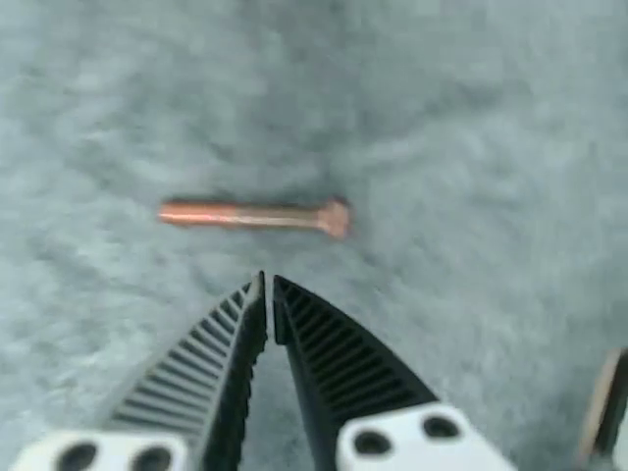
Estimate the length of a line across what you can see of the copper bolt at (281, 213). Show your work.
Physical size ≈ 7.7 cm
Edge pixels: (161, 204), (349, 219)
Size in the image = √((349 − 161)² + (219 − 204)²) = 189 px
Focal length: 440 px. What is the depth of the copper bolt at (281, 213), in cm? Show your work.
Depth = focal length × physical size ÷ size in the image = 440 × 7.7 ÷ 189 = 17.9 cm
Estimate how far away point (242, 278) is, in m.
0.184
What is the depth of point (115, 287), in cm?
18.4
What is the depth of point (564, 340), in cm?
18.9
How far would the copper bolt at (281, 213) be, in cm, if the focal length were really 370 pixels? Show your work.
Depth = focal length × physical size ÷ size in the image = 370 × 7.7 ÷ 189 = 15.1 cm
